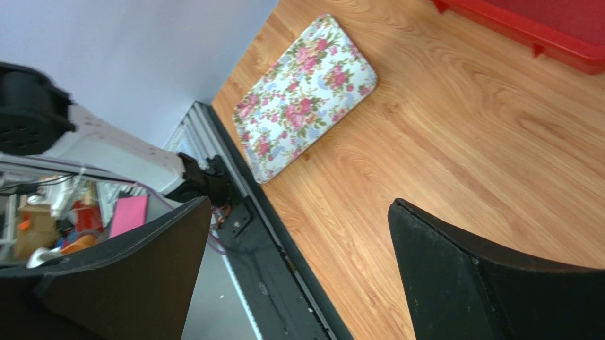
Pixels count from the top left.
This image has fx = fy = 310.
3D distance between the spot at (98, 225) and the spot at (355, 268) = 316.2 cm.
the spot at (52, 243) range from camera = 327.5 cm.
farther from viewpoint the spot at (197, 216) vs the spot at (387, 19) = The spot at (387, 19).
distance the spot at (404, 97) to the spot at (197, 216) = 40.4 cm.
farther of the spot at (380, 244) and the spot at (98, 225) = The spot at (98, 225).
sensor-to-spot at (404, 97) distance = 45.8 cm.
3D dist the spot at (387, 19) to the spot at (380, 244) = 36.5 cm.
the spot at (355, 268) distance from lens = 45.6 cm.
